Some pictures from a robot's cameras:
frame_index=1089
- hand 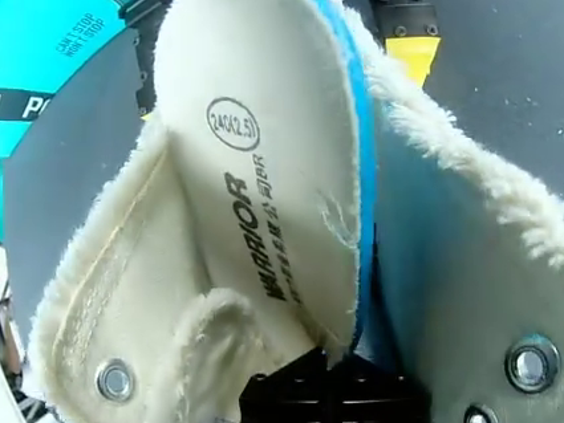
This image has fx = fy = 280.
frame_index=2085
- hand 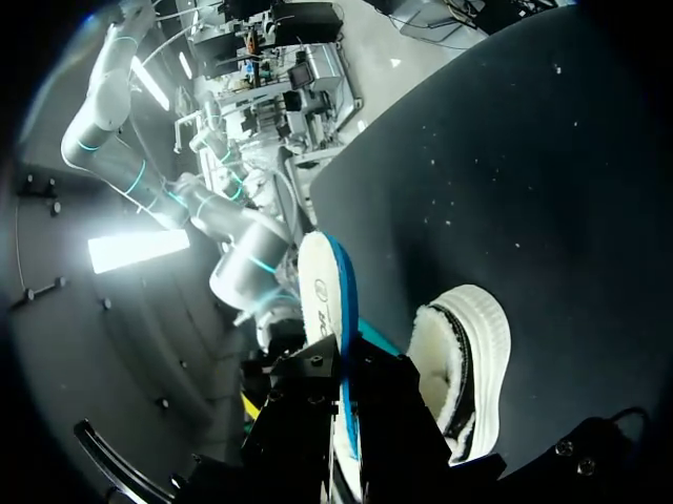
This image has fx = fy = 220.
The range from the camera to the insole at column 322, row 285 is 113 millimetres.
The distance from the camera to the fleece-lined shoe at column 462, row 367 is 126 millimetres.
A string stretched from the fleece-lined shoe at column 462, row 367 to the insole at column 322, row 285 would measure 114 millimetres.
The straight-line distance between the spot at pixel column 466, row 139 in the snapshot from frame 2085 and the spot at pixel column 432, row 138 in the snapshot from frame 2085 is 35 millimetres.
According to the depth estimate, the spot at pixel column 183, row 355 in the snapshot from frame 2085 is 2513 millimetres from the camera.
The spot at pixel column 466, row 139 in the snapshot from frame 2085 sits 117 millimetres from the camera.
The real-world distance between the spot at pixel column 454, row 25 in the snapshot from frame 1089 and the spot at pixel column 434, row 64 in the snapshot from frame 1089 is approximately 31 millimetres.
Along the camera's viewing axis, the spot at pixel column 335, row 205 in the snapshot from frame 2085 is 463 millimetres out.
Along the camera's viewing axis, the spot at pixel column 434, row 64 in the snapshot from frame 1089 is 103 millimetres out.
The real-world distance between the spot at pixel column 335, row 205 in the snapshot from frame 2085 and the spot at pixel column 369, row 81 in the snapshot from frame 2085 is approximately 1352 millimetres.
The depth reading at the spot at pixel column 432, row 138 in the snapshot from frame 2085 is 147 millimetres.
